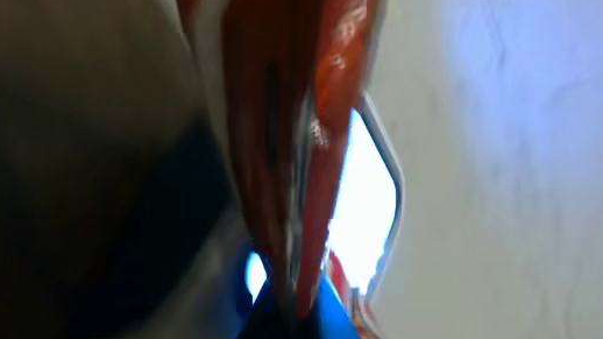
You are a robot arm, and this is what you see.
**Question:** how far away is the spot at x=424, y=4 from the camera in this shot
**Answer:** 14.7 cm

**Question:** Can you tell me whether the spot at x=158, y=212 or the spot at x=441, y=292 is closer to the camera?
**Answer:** the spot at x=158, y=212

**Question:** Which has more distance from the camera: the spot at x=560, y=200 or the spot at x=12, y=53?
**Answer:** the spot at x=560, y=200

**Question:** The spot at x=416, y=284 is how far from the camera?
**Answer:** 27.7 cm

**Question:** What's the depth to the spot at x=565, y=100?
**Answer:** 16.1 cm

